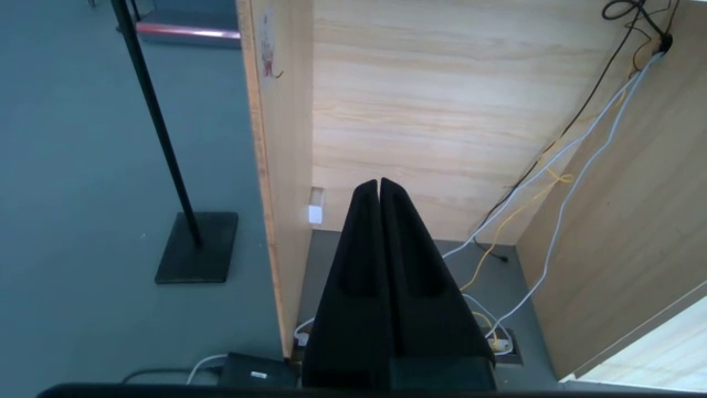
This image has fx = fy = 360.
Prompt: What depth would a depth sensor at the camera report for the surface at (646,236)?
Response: 78.7 centimeters

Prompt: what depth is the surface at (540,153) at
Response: 102.6 centimeters

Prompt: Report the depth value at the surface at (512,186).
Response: 111.5 centimeters

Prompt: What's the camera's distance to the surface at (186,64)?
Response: 185.4 centimeters

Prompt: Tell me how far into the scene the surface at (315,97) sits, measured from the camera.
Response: 92.3 centimeters

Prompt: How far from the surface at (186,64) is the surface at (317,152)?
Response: 123.3 centimeters

